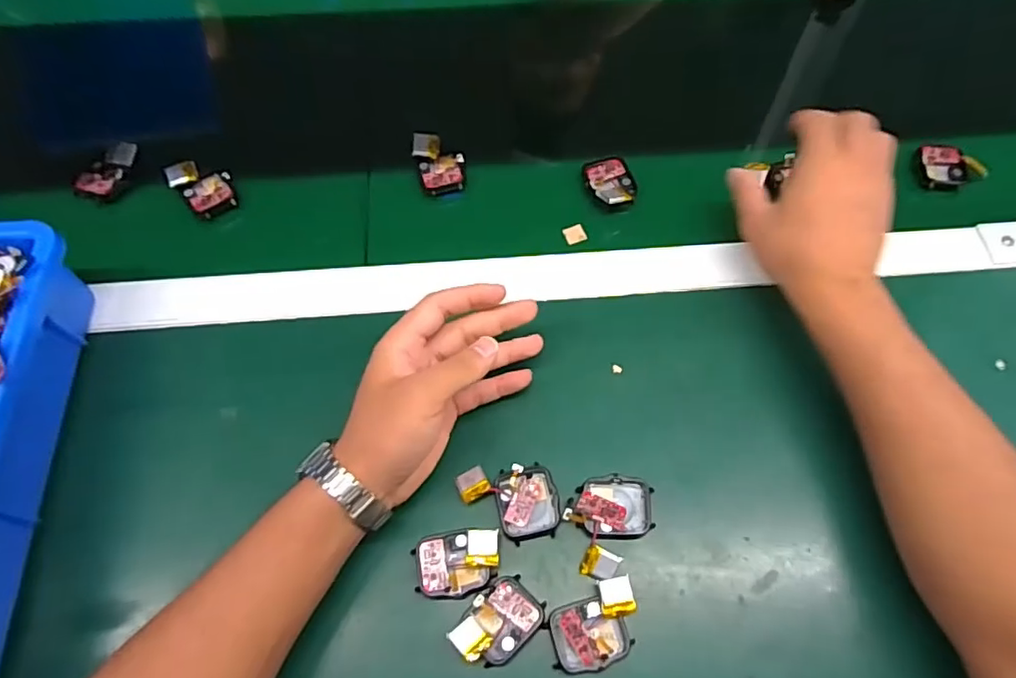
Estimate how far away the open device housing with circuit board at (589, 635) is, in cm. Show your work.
Edges: (553, 649), (625, 624)
Real span ≈ 4.5 cm
Apparent span = √((625 − 553)² + (649 − 624)²) = 76 px
Focal length ≈ 570 px
Distance = focal length × real span / apparent span = 570 × 4.5 / 76 = 33.8 cm
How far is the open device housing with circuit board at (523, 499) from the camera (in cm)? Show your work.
Edges: (517, 464), (517, 544)
Real span ≈ 5.2 cm
Apparent span = 544 − 464 = 80 px
Distance = focal length × real span / apparent span = 570 × 5.2 / 80 = 37.0 cm
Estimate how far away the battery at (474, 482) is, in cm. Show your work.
Edges: (459, 494), (488, 479)
Real span ≈ 2.1 cm
Apparent span = √((488 − 459)² + (494 − 479)²) = 33 px
Distance = focal length × real span / apparent span = 570 × 2.1 / 33 = 36.3 cm
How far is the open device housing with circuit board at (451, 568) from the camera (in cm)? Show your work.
Edges: (416, 563), (499, 563)
Real span ≈ 5.1 cm
Apparent span = 499 − 416 = 83 px
Distance = focal length × real span / apparent span = 570 × 5.1 / 83 = 35.0 cm
